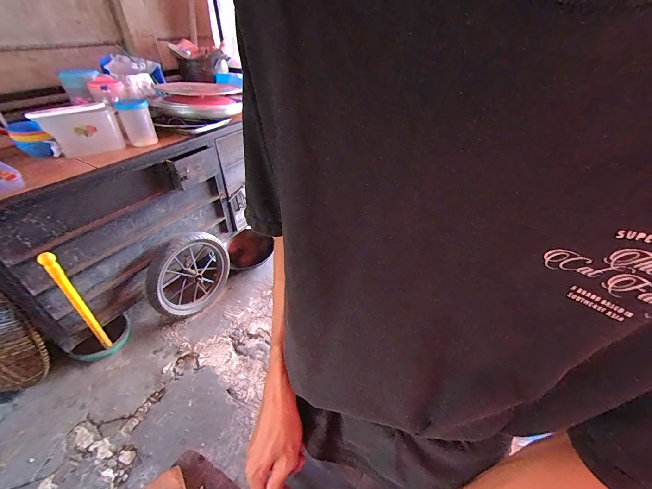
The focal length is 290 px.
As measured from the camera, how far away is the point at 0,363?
3.413 feet

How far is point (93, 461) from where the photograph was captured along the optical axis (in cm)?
108.7

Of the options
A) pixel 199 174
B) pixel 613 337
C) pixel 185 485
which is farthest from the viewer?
pixel 199 174

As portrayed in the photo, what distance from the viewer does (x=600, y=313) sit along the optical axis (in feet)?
0.584

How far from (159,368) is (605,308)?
159.7 cm

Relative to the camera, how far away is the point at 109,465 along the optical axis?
1084 mm

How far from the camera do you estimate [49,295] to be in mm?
1088

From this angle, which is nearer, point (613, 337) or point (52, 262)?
point (613, 337)

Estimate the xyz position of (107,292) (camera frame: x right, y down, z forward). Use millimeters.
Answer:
(-950, 210, 1256)

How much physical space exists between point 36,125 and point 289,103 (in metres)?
1.434

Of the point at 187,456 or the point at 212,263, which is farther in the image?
the point at 212,263

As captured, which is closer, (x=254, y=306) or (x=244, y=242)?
(x=254, y=306)

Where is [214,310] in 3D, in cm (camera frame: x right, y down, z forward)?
(-61.9, 36.3, 160.0)

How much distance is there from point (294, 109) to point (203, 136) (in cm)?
134.1

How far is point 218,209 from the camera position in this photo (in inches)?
63.84

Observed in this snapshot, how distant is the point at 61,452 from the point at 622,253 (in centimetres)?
169.2

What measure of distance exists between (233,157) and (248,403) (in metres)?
1.236

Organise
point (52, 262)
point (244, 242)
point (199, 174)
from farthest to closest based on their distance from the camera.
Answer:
point (244, 242)
point (199, 174)
point (52, 262)

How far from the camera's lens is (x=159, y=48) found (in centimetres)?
199.7

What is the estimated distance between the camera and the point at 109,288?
4.126ft

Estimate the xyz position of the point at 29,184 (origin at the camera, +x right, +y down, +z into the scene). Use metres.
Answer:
(-0.967, -0.196, 0.944)

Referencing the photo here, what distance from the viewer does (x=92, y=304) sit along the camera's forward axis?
3.965 feet

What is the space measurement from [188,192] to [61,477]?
119.6 cm
